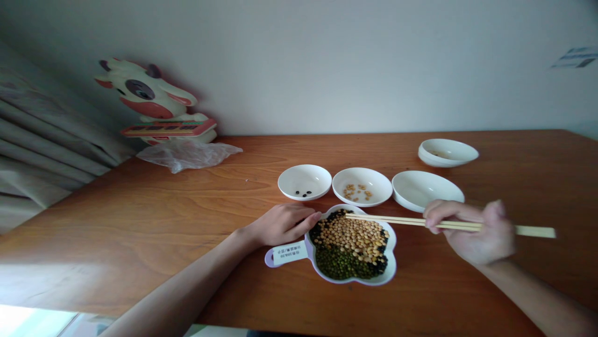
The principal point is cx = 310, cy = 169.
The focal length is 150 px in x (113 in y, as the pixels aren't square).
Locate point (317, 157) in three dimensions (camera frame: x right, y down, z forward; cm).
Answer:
(2.3, -5.1, 45.8)

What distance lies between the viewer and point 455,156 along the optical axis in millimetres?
391

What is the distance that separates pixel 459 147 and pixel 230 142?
28.55 inches

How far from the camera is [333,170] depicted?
40.9cm

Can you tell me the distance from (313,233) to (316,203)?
8.2 centimetres

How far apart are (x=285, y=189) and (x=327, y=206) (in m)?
0.107

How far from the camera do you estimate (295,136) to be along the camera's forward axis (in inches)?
22.96

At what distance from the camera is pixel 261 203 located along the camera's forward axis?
0.335 metres

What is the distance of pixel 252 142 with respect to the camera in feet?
1.821

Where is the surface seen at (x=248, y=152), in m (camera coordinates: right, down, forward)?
(-0.215, -0.076, 0.503)

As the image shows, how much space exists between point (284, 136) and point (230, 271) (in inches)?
21.25

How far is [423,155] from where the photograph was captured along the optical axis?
1.255 feet

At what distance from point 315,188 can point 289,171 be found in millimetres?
81

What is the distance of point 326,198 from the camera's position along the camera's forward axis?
342 mm

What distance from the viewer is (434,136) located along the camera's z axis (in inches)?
19.61

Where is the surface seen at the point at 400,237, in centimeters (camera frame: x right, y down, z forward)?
(16.8, 16.8, 27.1)

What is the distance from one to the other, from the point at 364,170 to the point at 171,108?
2.033 feet

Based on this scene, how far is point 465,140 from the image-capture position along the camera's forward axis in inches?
17.74
